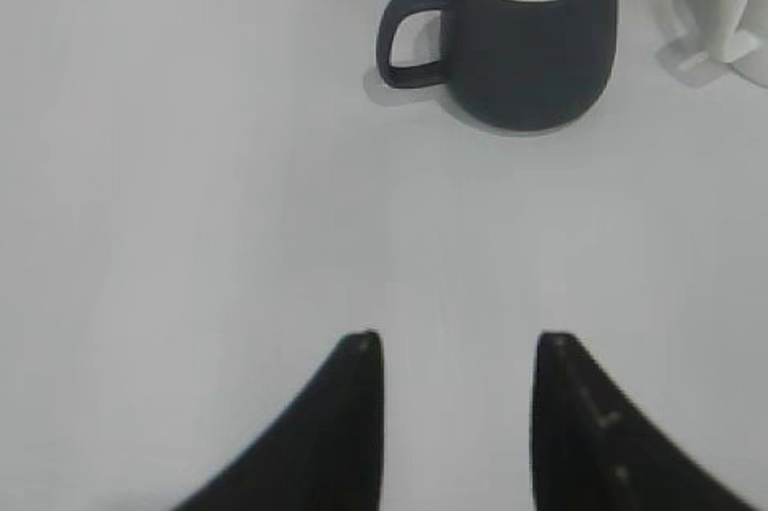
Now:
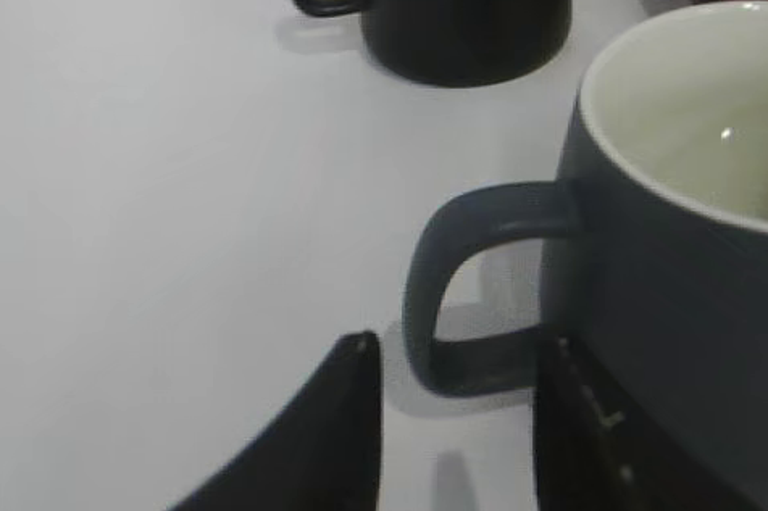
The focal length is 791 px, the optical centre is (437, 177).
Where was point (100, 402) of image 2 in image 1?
[227, 103]
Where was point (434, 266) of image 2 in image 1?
[389, 26]
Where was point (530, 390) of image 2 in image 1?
[435, 95]
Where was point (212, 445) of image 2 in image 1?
[286, 118]
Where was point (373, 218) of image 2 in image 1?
[355, 21]
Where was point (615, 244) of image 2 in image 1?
[464, 10]
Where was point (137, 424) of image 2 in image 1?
[248, 111]
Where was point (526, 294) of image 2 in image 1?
[436, 55]
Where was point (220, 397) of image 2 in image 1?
[286, 100]
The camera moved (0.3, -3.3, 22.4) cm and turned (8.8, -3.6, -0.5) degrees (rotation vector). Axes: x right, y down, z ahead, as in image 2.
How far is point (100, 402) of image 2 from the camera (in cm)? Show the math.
Match in image 1: (227, 103)
Lens distortion: small
Without the rotation = (227, 103) rotated by (-8.8, 3.6, 0.5) degrees = (280, 223)
Shift in x = 280 - 100 = 180 px
Pixels from centre = 280 - 437 = -157 px
Depth = (focal length * move right - pixels from centre * move ahead) / shift = (791 * 0.3 - (-157) * 22.4) / 180 = (237.3 - (-3516.8)) / 180 = 3754.1 / 180 = 20.9 cm
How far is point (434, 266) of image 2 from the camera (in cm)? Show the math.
Match in image 1: (389, 26)
Lens distortion: small
Without the rotation = (389, 26) rotated by (-8.8, 3.6, 0.5) degrees = (440, 149)
Shift in y = 149 - 266 = -117 px
Pixels from centre = 149 - 177 = -28 px
Depth = (focal length * move down - pixels from centre * move ahead) / shift = (791 * (-3.3) - (-28) * 22.4) / (-117) = (-2610.3 - (-627.2)) / (-117) = -1983.1 / (-117) = 16.9 cm
